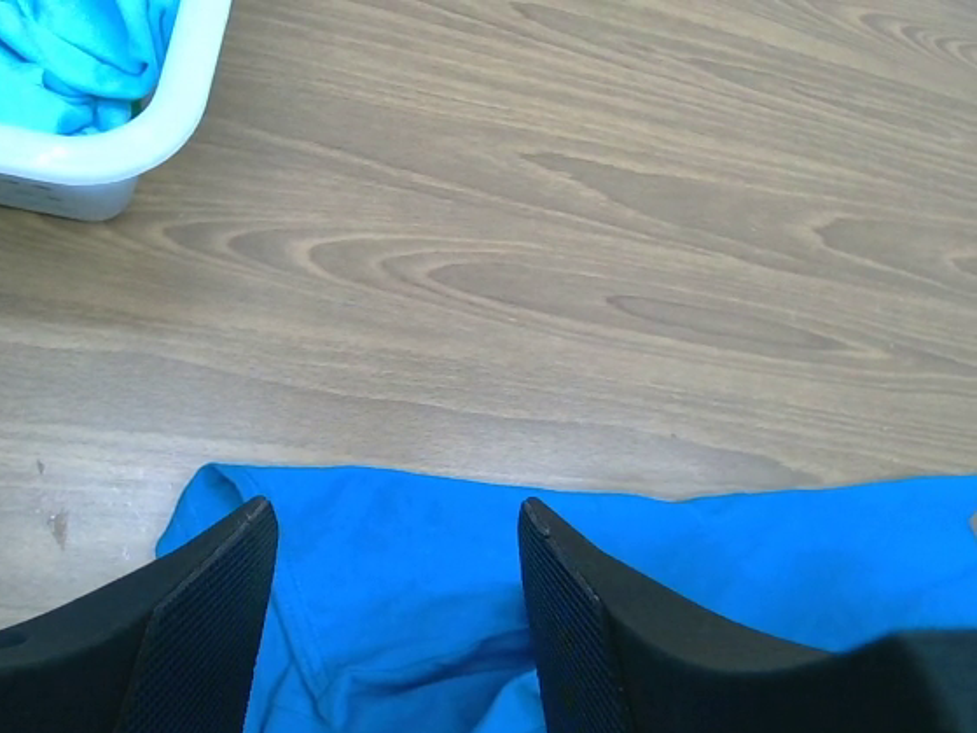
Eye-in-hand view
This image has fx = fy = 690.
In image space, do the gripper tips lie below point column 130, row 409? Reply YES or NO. YES
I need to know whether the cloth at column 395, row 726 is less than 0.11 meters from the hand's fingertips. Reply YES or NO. NO
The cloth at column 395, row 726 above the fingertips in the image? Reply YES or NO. NO
